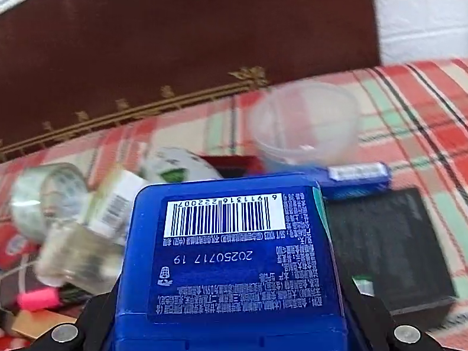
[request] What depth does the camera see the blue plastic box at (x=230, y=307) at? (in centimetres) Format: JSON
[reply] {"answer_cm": 7.9}
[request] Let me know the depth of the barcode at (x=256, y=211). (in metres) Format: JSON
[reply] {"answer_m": 0.097}
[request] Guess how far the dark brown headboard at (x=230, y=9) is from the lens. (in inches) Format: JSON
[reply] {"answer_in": 17.4}
